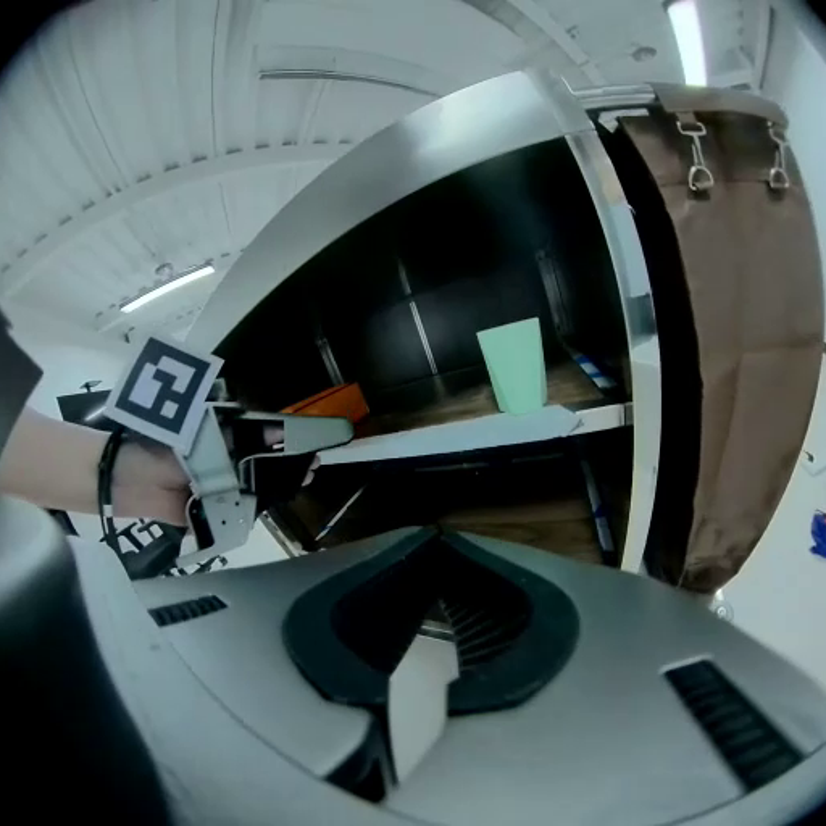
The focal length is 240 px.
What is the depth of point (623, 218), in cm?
12.3
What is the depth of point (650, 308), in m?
0.142
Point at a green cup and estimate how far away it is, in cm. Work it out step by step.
Position in the image: (512, 349)
Edge pixels: (507, 324), (528, 412)
Apparent span = sqrt((528 - 507)**2 + (412 - 324)**2) = 90 px
True span ~ 9.2 cm
Distance from the camera = focal length * true span / apparent span = 240 * 9.2 / 90 = 24.5 cm
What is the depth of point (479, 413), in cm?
28.8
